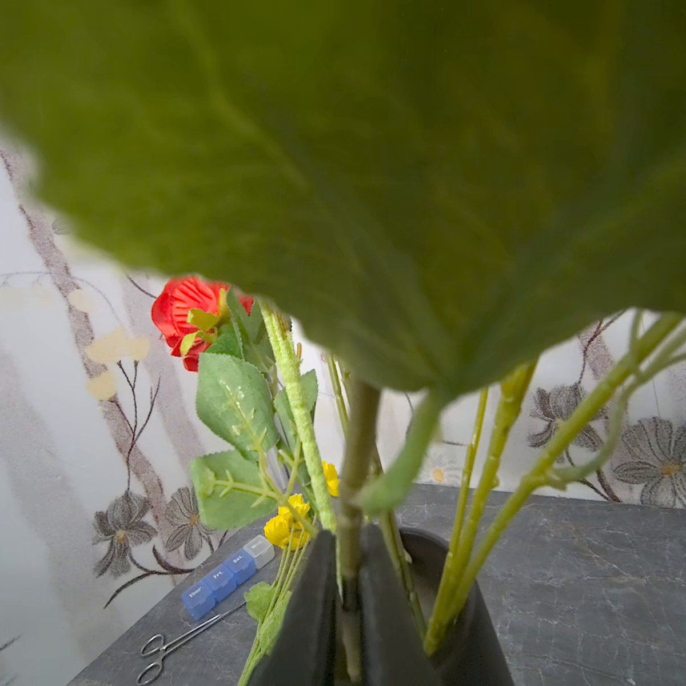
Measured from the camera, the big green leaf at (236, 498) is 180 mm away.
